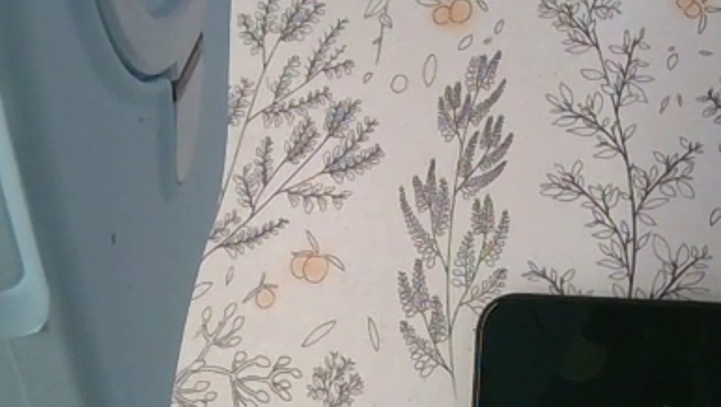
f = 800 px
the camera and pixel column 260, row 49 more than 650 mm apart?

nope

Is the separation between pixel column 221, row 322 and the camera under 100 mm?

nope

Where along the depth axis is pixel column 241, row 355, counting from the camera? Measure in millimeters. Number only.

271

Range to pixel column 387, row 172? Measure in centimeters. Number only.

27.0

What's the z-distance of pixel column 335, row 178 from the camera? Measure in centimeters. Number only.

27.5

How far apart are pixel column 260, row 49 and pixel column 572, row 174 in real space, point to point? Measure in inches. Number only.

4.8

